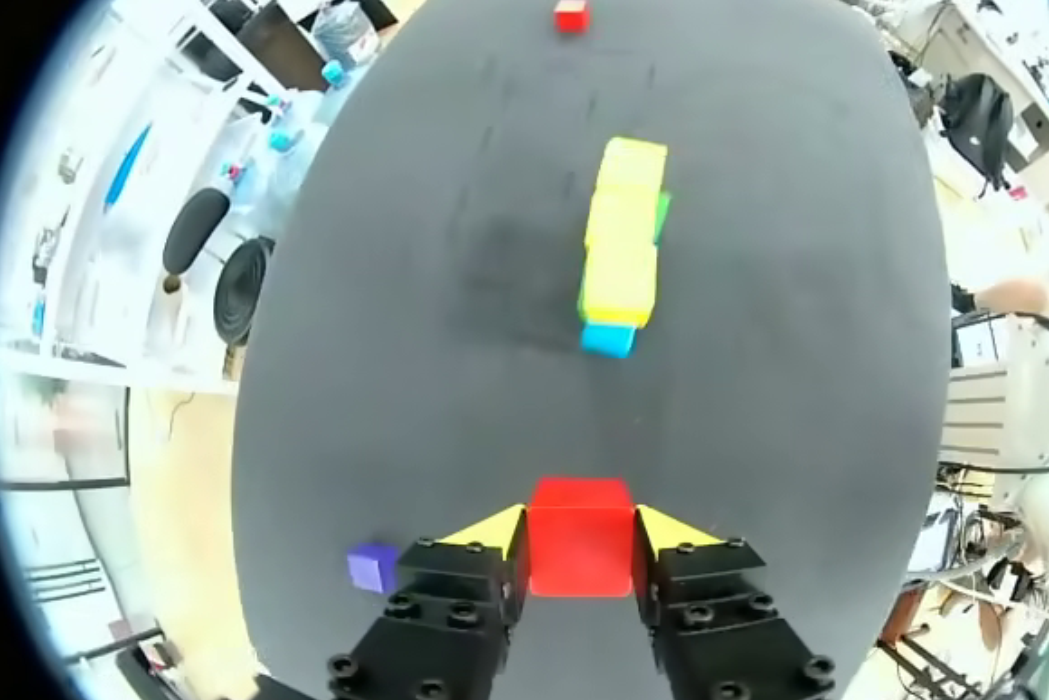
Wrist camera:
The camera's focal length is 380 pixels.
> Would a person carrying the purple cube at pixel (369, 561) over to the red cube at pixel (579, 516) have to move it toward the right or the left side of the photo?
Right.
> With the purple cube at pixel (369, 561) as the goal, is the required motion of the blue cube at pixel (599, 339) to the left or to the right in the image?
Left.
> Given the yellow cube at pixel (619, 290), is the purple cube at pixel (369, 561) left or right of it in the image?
Left.
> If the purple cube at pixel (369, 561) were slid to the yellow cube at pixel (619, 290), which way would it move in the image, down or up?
Up.
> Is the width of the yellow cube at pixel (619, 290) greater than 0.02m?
Yes.
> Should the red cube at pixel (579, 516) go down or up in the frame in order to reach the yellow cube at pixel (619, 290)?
Up.
